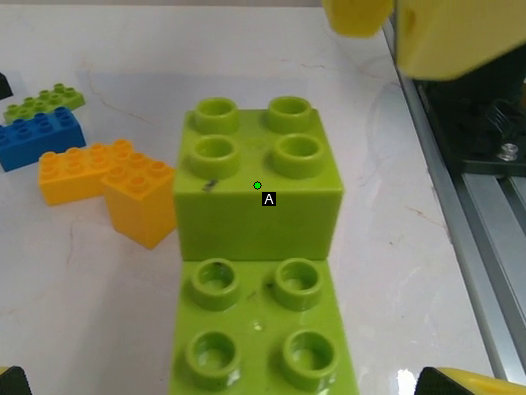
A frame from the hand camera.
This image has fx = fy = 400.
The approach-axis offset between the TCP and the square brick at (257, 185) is 1.5 centimeters.
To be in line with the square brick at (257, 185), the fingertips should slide 0.8 centimeters right.
